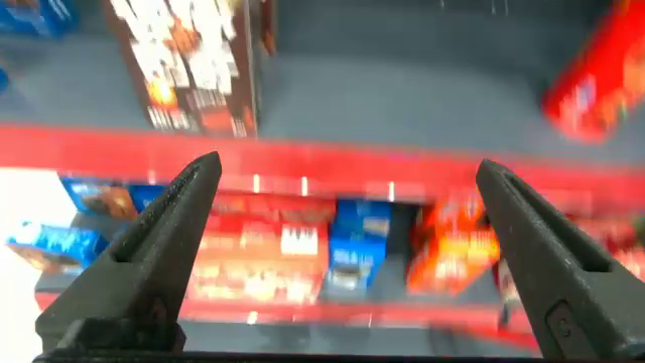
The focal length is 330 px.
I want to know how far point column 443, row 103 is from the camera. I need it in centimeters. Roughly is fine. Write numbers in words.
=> Thirty-three centimetres.
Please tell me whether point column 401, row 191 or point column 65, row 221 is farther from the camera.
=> Point column 65, row 221.
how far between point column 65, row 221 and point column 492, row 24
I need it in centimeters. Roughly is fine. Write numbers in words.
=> Eighty centimetres.
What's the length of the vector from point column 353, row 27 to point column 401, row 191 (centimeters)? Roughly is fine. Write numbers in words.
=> Twenty-three centimetres.
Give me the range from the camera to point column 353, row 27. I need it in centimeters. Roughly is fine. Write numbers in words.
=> Forty-one centimetres.
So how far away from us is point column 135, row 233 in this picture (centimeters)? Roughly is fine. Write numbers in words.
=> Nine centimetres.
